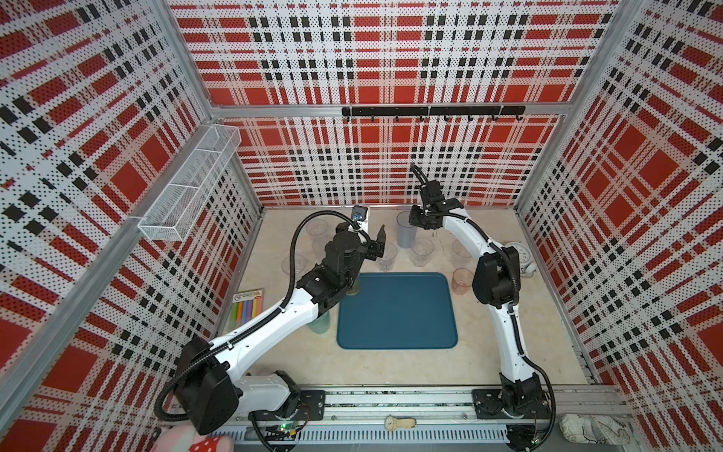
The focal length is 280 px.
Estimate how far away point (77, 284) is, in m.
0.514
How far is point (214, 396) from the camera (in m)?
0.388
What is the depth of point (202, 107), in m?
0.880
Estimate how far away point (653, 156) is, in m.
0.667
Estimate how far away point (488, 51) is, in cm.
79.6
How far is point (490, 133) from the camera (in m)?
1.010
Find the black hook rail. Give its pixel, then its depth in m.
(493, 111), 0.903 m
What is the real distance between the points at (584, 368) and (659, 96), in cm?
75.4
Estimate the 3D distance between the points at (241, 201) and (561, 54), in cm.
122.1
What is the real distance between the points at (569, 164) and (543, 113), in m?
0.198
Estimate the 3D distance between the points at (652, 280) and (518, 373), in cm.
40.3
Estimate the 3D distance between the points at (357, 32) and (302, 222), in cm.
55.5
